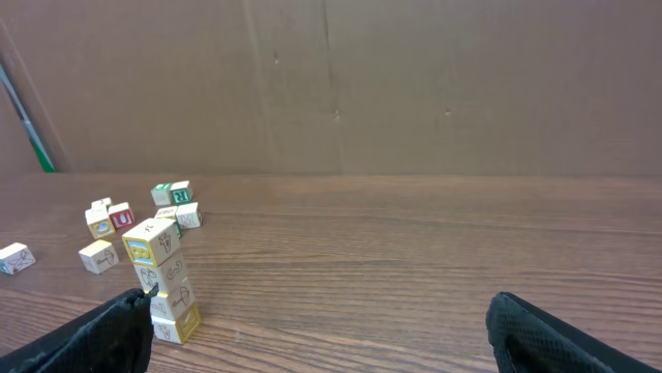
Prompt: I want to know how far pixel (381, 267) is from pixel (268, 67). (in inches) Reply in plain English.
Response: It's about 16.3 inches.

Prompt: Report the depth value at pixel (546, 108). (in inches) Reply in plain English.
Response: Somewhere near 20.4 inches.

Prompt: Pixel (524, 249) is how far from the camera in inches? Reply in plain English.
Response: Depth: 15.7 inches.

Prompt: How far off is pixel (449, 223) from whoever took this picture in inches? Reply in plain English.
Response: About 18.3 inches from the camera.

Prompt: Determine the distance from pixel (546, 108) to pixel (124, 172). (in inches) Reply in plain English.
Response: I'd say 36.9 inches.

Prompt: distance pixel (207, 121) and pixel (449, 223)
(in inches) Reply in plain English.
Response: It's about 20.5 inches.

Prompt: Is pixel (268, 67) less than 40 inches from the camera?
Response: yes

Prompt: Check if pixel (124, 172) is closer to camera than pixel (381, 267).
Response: no

